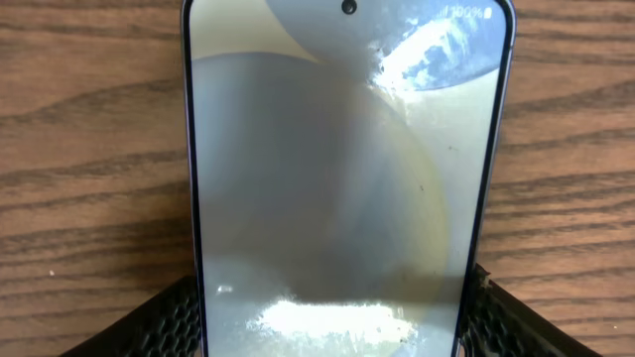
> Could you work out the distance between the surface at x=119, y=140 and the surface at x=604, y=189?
around 5.4 inches
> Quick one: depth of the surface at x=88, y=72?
around 3.2 inches
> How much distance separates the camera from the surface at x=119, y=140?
around 3.4 inches
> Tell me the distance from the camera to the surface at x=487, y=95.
around 2.9 inches
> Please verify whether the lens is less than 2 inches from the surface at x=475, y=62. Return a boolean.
false
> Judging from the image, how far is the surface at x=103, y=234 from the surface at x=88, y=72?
around 1.8 inches
